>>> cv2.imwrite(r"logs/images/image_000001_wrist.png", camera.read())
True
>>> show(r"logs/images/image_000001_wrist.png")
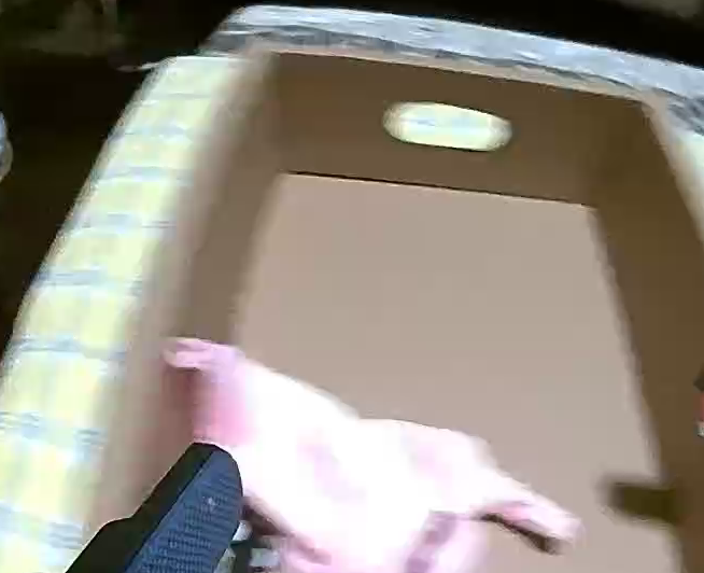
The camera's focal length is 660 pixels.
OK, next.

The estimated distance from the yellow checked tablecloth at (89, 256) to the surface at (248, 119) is 5 inches.
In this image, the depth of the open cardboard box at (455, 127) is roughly 14 inches.
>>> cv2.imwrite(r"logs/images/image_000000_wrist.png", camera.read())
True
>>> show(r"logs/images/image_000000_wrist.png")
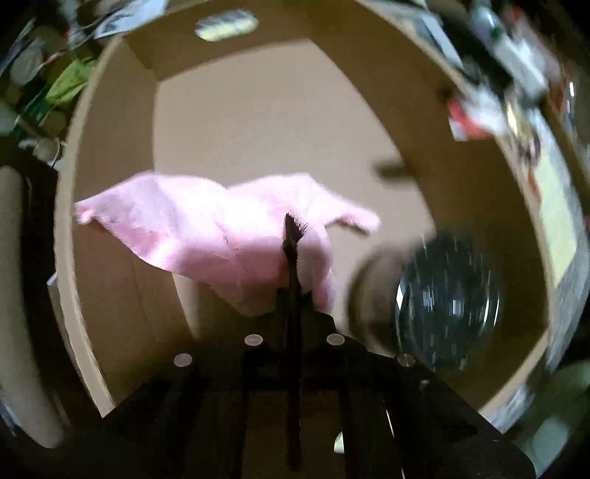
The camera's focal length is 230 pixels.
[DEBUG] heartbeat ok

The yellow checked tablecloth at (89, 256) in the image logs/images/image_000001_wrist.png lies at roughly 14 inches from the camera.
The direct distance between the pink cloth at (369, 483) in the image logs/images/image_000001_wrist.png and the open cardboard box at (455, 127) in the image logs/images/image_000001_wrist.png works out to 8 inches.
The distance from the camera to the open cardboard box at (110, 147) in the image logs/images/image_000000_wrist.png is 4 inches.
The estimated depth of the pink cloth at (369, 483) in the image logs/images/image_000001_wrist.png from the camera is 10 inches.
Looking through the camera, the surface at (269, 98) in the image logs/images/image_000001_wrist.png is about 13 inches away.
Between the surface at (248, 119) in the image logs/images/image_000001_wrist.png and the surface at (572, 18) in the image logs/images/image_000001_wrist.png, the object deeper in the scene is the surface at (572, 18) in the image logs/images/image_000001_wrist.png.
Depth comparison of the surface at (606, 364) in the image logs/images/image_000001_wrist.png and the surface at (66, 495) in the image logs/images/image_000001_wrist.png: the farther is the surface at (606, 364) in the image logs/images/image_000001_wrist.png.
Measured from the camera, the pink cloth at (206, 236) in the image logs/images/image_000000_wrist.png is 5 inches away.
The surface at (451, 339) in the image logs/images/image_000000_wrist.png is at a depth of 3 inches.
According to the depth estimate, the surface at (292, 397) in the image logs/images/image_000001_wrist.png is 11 inches from the camera.
